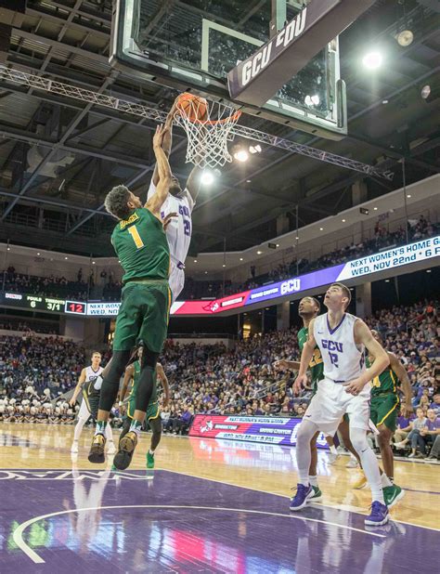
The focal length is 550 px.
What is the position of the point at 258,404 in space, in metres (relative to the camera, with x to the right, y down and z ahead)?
(1.36, 4.15, 19.48)

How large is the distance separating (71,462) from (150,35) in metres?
6.18

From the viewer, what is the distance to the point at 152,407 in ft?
22.5

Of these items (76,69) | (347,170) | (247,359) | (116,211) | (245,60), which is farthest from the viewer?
(247,359)

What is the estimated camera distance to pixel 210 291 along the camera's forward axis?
32.1 metres

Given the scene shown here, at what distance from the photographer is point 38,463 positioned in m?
8.07

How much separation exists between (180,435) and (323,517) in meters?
15.9

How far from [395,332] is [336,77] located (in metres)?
14.8

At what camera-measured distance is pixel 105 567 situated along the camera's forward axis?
287 cm

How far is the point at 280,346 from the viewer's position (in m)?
26.0

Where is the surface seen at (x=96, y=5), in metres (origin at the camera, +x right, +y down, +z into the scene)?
(-2.93, -6.66, 13.05)

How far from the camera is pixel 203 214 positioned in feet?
90.2

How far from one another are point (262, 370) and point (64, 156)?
11714 mm

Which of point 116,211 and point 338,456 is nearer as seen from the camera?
point 116,211

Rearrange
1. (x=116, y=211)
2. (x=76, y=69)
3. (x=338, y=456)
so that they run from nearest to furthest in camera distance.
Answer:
(x=116, y=211) < (x=338, y=456) < (x=76, y=69)

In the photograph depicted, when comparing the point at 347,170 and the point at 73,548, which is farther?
the point at 347,170

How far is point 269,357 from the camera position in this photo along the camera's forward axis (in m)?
25.3

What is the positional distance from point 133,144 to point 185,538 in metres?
19.2

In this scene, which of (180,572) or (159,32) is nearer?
(180,572)

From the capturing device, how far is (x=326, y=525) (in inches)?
167

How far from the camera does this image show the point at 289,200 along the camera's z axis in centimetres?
2380

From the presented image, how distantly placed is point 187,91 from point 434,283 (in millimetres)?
19222

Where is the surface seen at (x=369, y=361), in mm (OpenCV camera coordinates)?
(1732, 863, 6371)
